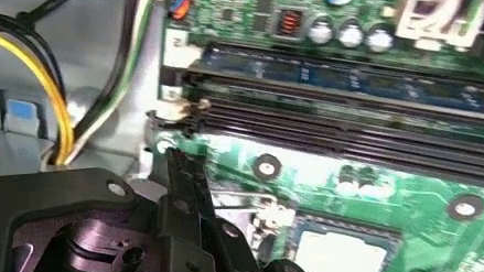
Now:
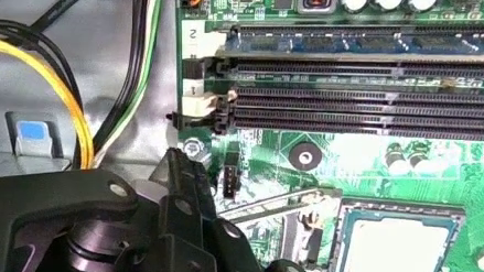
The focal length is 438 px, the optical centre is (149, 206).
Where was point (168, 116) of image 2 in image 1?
[146, 113]
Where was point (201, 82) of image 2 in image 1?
[177, 88]
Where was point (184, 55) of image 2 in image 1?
[165, 61]
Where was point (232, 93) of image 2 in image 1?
[205, 101]
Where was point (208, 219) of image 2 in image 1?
on the gripper
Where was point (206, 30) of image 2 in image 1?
[188, 40]
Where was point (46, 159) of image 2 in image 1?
[32, 138]
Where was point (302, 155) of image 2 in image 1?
[264, 166]
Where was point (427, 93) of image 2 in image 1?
[378, 126]
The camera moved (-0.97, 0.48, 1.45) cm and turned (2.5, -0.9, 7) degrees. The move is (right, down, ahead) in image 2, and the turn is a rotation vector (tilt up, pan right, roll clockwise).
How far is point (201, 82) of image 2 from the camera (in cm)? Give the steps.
Match in image 1: (177, 88)
Lens distortion: small
Without the rotation = (177, 88) rotated by (-2.5, 0.9, -7) degrees = (170, 105)
Shift in x = 170 − 201 = -31 px
Pixels from centre = 170 − 149 = 21 px
Depth = (focal length × move right − pixels from centre × move ahead) / shift = (438 × (-0.97) − 21 × 1.45) / (-31) = (-424.86 − 30.45) / (-31) = -455.31 / (-31) = 14.7 cm
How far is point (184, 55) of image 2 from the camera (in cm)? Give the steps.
Match in image 1: (165, 61)
Lens distortion: small
Without the rotation = (165, 61) rotated by (-2.5, 0.9, -7) degrees = (155, 81)
Shift in x = 155 − 184 = -29 px
Pixels from centre = 155 − 149 = 6 px
Depth = (focal length × move right − pixels from centre × move ahead) / shift = (438 × (-0.97) − 6 × 1.45) / (-29) = (-424.86 − 8.7) / (-29) = -433.56 / (-29) = 15.0 cm
